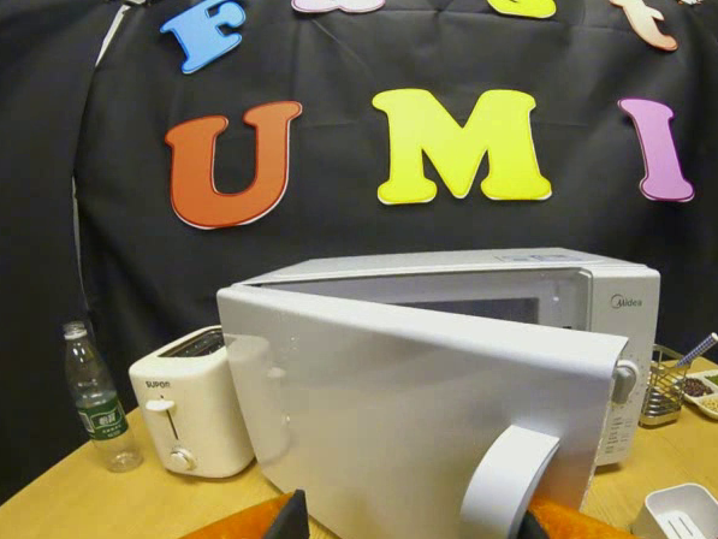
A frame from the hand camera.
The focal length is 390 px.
The white toaster at (193, 415) has a depth from the camera of thirty-five centimetres.
In camera coordinates, the white microwave at (475, 371) has a depth of thirteen centimetres.
The camera's distance to pixel (271, 317) comes out to twenty-five centimetres.
A string stretched from the white microwave at (475, 371) to the white toaster at (193, 415) would measure thirty-four centimetres.
From where the picture was taken, the small white tray at (677, 513) is about eighteen centimetres away.
As the crow flies, the small white tray at (677, 513) to pixel (147, 532) is fifty-two centimetres.
Between pixel (142, 326) and pixel (570, 277), the nearer to the camera turns out to be pixel (570, 277).
The distance separating pixel (570, 277) and pixel (199, 199) is roughly sixty-nine centimetres.
